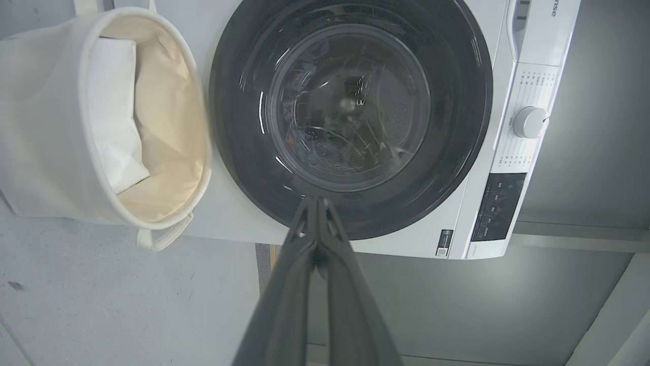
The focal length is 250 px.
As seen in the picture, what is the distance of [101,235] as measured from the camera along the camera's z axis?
0.514m

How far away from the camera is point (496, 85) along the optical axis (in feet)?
1.295

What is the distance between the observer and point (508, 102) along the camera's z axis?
0.401 metres

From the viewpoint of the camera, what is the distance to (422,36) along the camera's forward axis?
1.275ft

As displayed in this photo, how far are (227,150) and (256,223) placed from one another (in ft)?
0.634

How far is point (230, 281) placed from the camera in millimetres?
1163

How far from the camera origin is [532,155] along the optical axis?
429 millimetres

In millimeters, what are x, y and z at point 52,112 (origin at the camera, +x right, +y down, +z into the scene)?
(-277, -68, 240)

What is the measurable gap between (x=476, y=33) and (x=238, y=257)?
4.123 feet

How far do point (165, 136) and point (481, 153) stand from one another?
0.584 meters

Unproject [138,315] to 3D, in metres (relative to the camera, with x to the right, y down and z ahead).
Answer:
(-0.475, 0.352, 0.623)

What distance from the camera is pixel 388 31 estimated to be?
40.7 cm

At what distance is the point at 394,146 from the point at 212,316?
39.91 inches

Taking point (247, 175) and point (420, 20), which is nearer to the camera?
point (420, 20)

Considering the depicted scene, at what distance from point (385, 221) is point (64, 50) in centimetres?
48.1

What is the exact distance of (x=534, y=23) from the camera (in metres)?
0.353

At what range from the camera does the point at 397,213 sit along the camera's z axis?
0.458 meters

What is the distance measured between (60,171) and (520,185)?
69.3cm

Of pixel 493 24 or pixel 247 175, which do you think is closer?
pixel 493 24

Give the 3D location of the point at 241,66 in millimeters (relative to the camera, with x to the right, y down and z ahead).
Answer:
(-140, -193, 426)
